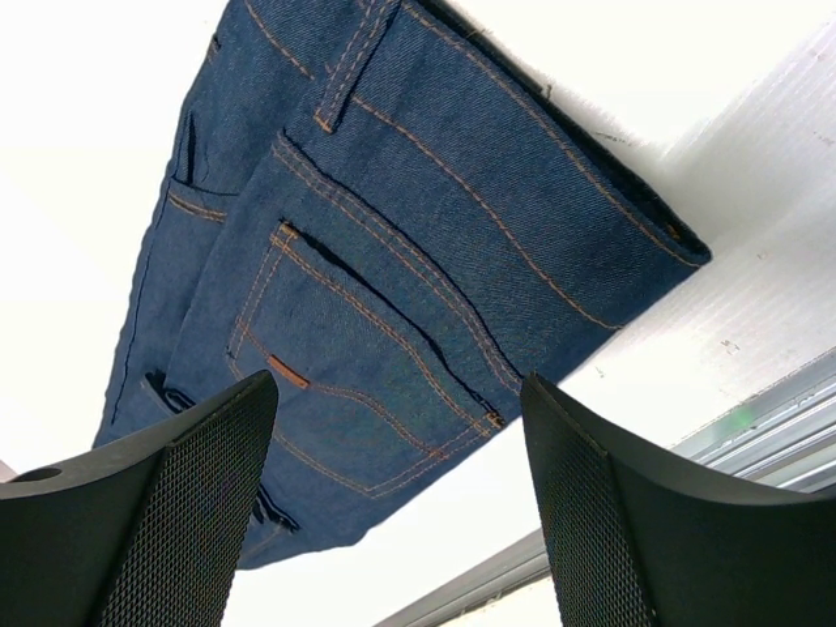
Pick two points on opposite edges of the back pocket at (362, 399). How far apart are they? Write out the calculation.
Real size ≈ 14.8 cm
Endpoints: (248, 291), (434, 467)
Size in the image = sqrt((434 - 248)^2 + (467 - 291)^2) = 256 px
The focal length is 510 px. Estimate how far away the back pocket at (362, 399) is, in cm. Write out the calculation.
Distance from the camera = focal length * real size / size in the image = 510 * 14.8 / 256 = 29.5 cm
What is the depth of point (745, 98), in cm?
16.3
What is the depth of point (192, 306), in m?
0.335
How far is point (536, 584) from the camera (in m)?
0.351
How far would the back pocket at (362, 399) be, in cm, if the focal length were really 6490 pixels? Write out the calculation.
Distance from the camera = focal length * real size / size in the image = 6490 * 14.8 / 256 = 375.2 cm
